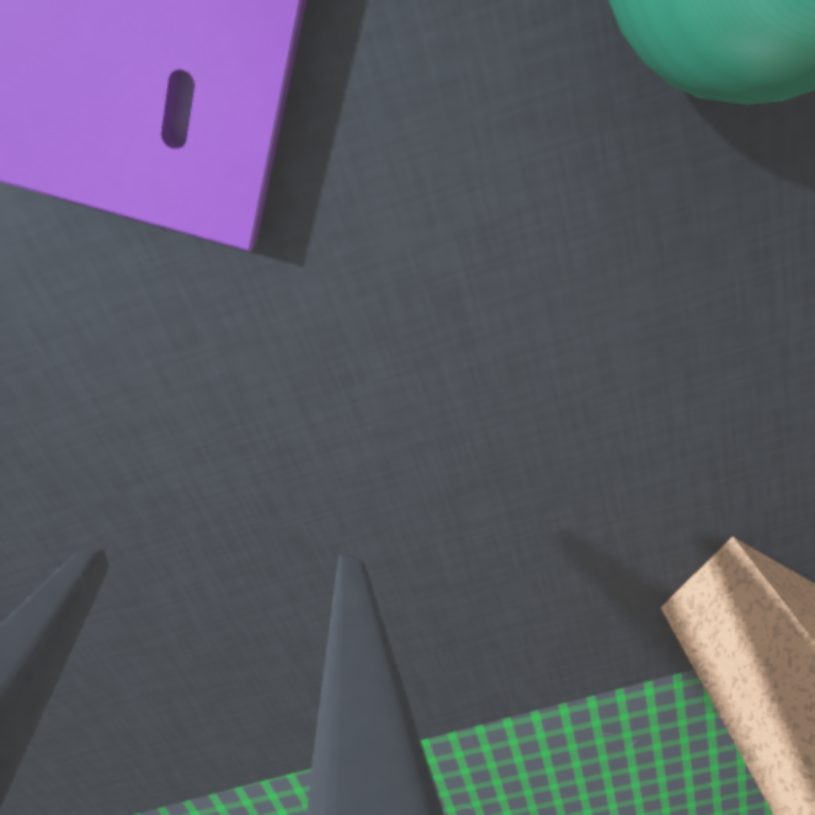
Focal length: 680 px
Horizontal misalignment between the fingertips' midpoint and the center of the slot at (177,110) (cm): 5.3
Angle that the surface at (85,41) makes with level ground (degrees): 0
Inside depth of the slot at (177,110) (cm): 0.6
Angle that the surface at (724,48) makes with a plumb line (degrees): 33
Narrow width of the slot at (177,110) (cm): 0.5
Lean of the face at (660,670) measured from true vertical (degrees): 89
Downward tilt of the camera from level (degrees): 63
